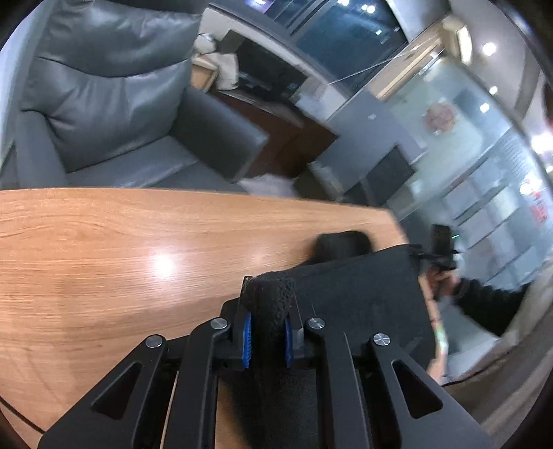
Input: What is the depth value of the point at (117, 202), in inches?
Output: about 7.2 in
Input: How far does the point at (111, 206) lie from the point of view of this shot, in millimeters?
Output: about 177 mm
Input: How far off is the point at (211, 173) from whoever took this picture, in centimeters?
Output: about 78.6 cm
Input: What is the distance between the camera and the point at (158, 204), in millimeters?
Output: about 215 mm
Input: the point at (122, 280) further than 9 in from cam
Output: no
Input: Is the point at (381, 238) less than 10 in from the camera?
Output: no
